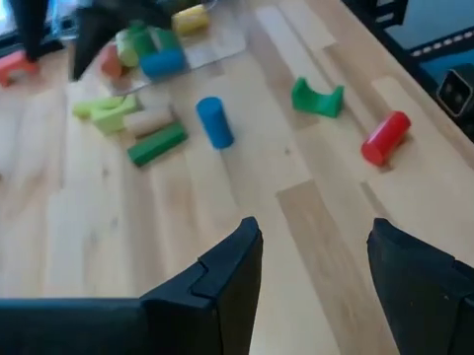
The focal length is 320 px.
How far are the tips of the gripper jaws from the blue cylinder at pixel (209, 108)?
=> 279 millimetres
Is the tan cylinder at pixel (144, 122) inside 300 millimetres of the manipulator's finger tips? Return a boolean.
=> false
How far forward, along the gripper's axis, is the yellow-green block at pixel (107, 117) from the tips of the jaws?
=> 321 millimetres
